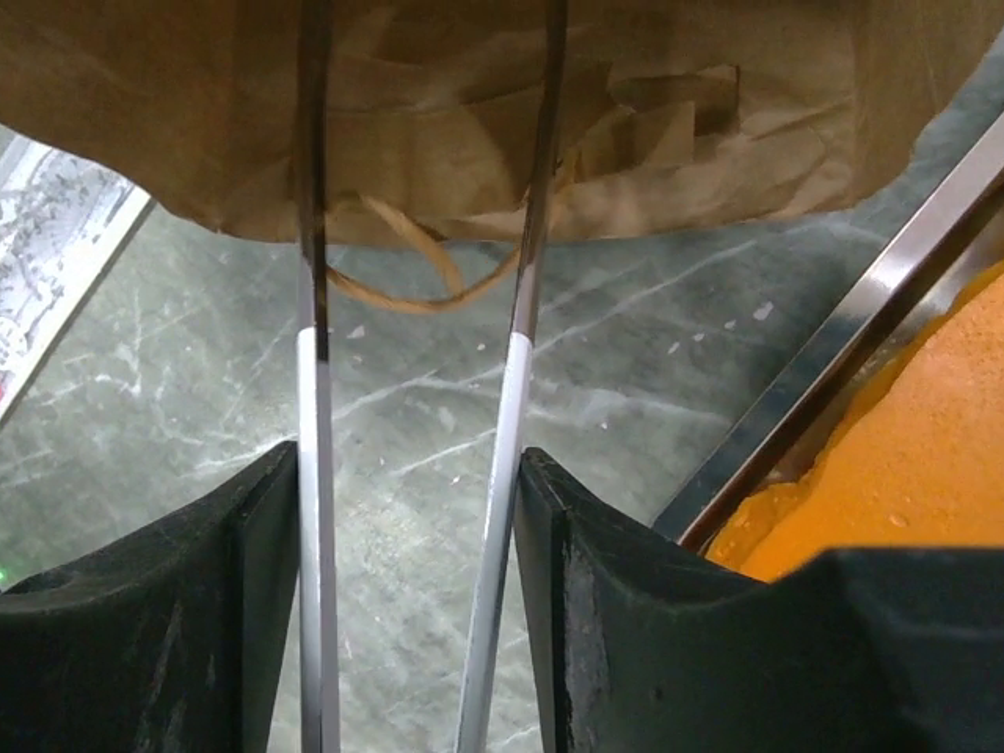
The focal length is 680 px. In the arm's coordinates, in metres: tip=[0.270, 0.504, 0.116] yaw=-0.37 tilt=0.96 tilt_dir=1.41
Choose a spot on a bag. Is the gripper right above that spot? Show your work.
Bag: at (745, 109)
Where the gripper would land: (504, 440)
Offset right in the image ≈ 0.079 m
Offset up in the image ≈ 0.098 m
Image right, in the arm's axes = (cos(yaw), sin(yaw)) = (cos(-0.37), sin(-0.37)) = (0.932, -0.362)
Image up, in the arm's axes = (-sin(yaw), cos(yaw)) = (0.362, 0.932)
Move = offset right · image right + offset up · image up = 0.079 · (0.932, -0.362) + 0.098 · (0.362, 0.932) = (0.109, 0.063) m
New position = tip + move = (0.270, 0.504) + (0.109, 0.063) = (0.379, 0.567) m
Length of the move = √(0.109² + 0.063²) = 0.126 m
Lined up (within 0.02 m)? 0.126 ≥ 0.02, so no
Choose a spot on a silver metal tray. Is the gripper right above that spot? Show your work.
Silver metal tray: at (976, 223)
Where the gripper would land: (504, 440)
Offset right in the image ≈ 0.147 m
Offset up in the image ≈ 0.068 m
Image right, in the arm's axes = (cos(yaw), sin(yaw)) = (cos(-0.37), sin(-0.37)) = (0.932, -0.362)
Image up, in the arm's axes = (-sin(yaw), cos(yaw)) = (0.362, 0.932)
Move = offset right · image right + offset up · image up = 0.147 · (0.932, -0.362) + 0.068 · (0.362, 0.932) = (0.162, 0.010) m
New position = tip + move = (0.270, 0.504) + (0.162, 0.010) = (0.432, 0.514) m
Length of the move = √(0.162² + 0.010²) = 0.162 m
Lined up (within 0.02 m)? 0.162 ≥ 0.02, so no
